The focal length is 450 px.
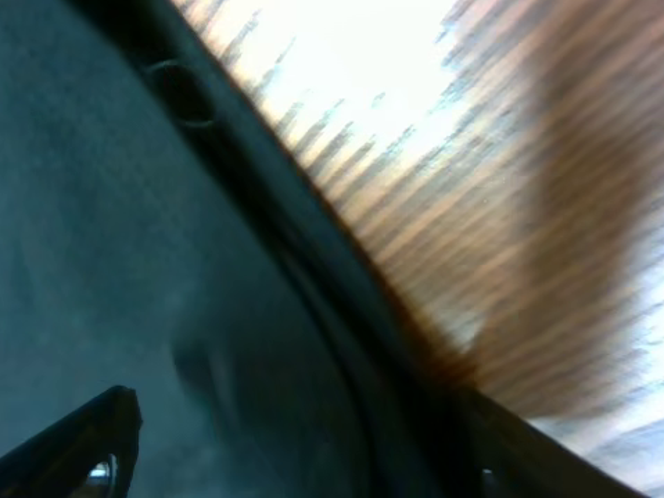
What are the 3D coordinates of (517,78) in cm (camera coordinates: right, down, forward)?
(2.8, -2.6, 7.1)

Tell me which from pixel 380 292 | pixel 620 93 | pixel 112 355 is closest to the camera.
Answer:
pixel 620 93

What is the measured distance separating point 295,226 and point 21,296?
87mm

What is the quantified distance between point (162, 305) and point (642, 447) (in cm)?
10.2

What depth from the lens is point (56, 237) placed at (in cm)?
10.6

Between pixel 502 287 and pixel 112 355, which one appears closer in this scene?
pixel 502 287

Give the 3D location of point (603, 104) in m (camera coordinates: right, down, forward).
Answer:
(0.040, -0.021, 0.069)

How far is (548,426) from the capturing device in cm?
9.4

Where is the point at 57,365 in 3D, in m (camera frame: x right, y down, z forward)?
(-0.080, 0.034, 0.124)

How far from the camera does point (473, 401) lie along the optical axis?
3.44 inches

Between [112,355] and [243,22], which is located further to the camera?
[112,355]

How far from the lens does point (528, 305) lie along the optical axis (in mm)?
85

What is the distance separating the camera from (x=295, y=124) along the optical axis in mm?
84

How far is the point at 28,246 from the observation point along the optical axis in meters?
0.110

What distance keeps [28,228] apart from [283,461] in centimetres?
8.7

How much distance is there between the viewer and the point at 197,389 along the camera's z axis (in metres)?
0.108

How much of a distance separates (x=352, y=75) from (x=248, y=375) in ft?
0.223

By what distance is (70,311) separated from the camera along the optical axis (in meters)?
0.114

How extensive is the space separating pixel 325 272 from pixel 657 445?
0.070m

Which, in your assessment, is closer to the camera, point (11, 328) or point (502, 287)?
point (502, 287)

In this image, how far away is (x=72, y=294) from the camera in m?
0.111

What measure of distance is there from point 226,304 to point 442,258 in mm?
47

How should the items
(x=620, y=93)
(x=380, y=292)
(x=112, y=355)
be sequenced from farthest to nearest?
(x=112, y=355)
(x=380, y=292)
(x=620, y=93)
